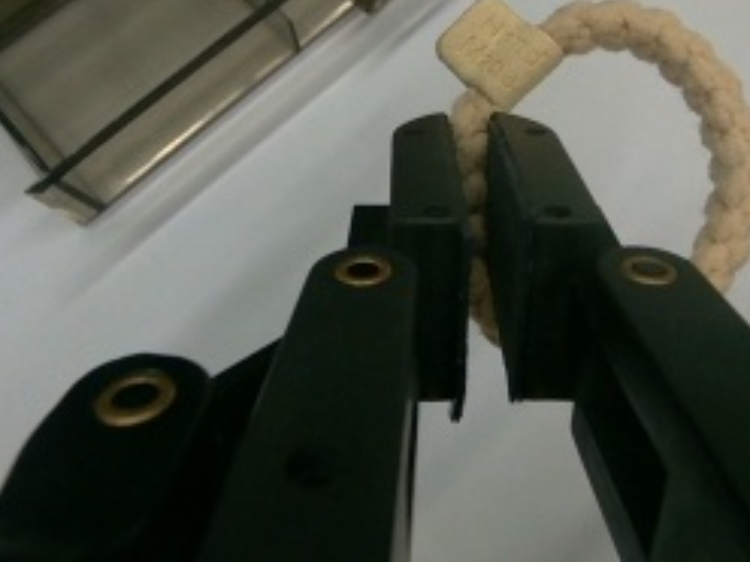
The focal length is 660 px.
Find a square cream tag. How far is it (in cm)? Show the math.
Position in the image: (500, 52)
Opposite edges: (461, 15), (532, 86)
Size in pixels = sqrt((532 - 461)^2 + (86 - 15)^2) = 100 px
Real size: about 1.5 cm
Depth = focal length * real size / size in pixels = 660 * 1.5 / 100 = 9.9 cm
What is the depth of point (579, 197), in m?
0.085
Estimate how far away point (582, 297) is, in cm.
8.0
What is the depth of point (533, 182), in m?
0.088
